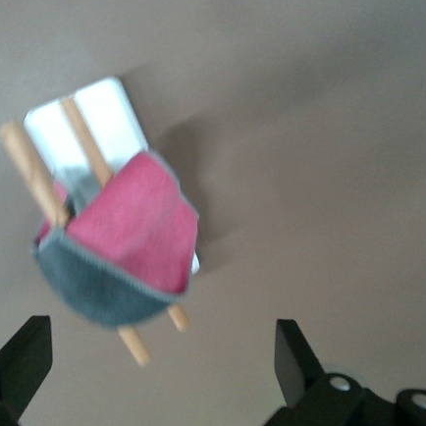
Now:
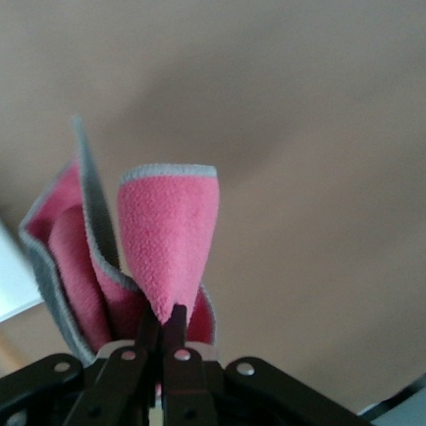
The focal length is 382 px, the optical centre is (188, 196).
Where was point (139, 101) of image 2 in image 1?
[311, 96]
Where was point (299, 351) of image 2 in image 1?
out of view
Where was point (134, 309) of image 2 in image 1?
moved
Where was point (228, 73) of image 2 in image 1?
[402, 70]
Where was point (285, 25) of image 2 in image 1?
out of view
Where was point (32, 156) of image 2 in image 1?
[209, 142]
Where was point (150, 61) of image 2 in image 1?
[326, 58]
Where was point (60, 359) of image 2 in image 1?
on the gripper
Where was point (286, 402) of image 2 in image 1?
on the gripper
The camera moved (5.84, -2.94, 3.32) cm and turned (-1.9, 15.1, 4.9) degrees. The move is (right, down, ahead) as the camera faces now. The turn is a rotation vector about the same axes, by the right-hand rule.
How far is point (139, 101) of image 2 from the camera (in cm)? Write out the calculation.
Same point in image 1: (311, 96)
Lens distortion: small
With the camera's turn undone = (311, 96) rotated by (1.9, -15.1, -4.9) degrees = (198, 81)
Disparity in x = 198 - 139 = 59 px
Pixels from centre = 198 - 188 = 10 px
Depth = (focal length · move right - pixels from centre · move ahead) / disparity = (382 · 5.84 - 10 · 3.32) / 59 = (2230.88 - 33.2) / 59 = 2197.68 / 59 = 37.2 cm
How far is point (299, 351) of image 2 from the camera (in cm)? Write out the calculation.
Same point in image 1: out of view, so can't triangulate
Depth ≈ 60.4 cm
